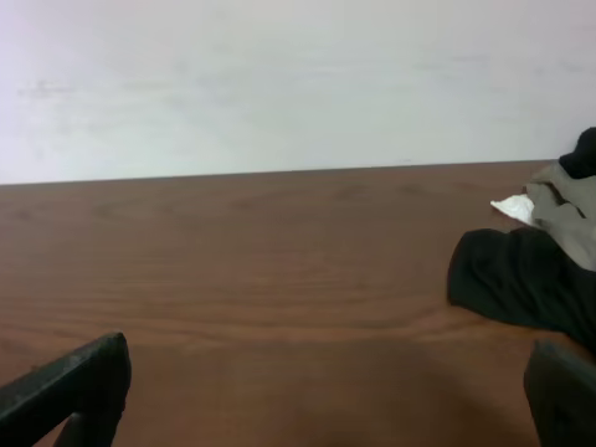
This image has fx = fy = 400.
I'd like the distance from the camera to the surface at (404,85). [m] Looks like 0.529 meters.
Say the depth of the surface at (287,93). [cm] 55.3 centimeters from the camera.
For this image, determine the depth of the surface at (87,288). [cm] About 41.0 centimeters.
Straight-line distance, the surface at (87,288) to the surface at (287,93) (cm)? Looks like 34.0 centimeters.
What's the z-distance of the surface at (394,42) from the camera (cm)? It's roughly 50.6 centimeters from the lens.
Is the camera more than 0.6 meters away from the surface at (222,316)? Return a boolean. False
